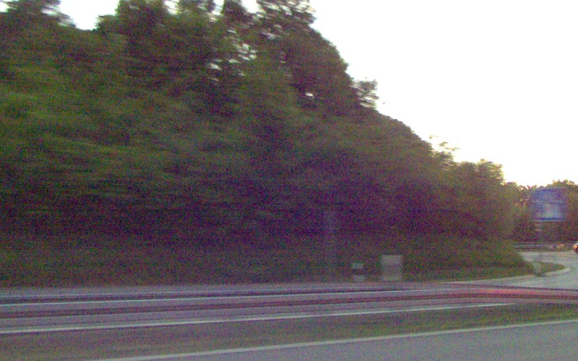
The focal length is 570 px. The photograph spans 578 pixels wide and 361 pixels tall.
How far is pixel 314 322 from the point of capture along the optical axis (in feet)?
38.1

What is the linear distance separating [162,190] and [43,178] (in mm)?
4448

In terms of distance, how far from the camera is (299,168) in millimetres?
27887

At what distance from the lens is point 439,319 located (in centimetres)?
1301

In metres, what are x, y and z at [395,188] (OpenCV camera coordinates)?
(5.42, 0.43, 29.10)

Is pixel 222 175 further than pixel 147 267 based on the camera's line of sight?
Yes

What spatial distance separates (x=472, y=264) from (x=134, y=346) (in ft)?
81.7

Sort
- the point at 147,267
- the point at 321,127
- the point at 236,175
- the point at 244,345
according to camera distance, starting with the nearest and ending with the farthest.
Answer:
the point at 244,345, the point at 147,267, the point at 236,175, the point at 321,127

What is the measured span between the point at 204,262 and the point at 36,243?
6.32 m

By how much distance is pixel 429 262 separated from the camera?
2876 cm

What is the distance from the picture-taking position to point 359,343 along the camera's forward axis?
31.4ft

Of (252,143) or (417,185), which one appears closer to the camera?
(252,143)

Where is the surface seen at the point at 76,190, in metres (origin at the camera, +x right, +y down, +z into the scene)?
(-8.05, 0.38, 21.66)

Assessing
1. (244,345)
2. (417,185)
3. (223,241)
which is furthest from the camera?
(417,185)

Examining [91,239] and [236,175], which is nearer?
[91,239]

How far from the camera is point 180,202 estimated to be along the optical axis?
23631mm

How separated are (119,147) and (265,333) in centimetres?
1640

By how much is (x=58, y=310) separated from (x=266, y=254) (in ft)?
56.0

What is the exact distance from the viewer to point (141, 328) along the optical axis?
10254 millimetres

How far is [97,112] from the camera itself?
27505 millimetres

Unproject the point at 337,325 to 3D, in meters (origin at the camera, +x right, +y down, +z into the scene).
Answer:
(0.99, 2.88, 11.53)

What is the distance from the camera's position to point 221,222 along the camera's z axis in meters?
24.2

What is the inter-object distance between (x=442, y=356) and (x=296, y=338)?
2.72m
